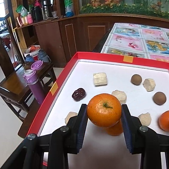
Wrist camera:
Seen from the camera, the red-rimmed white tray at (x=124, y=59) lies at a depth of 268 mm.
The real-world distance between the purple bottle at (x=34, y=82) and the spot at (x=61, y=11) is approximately 1236 mm.
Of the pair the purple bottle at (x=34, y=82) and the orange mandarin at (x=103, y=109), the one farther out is the purple bottle.
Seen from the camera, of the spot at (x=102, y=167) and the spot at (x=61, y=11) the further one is the spot at (x=61, y=11).
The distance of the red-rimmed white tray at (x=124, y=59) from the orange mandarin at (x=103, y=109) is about 207 mm.
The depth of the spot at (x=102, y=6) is 1140 mm.
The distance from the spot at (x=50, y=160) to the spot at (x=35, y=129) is 121 mm.
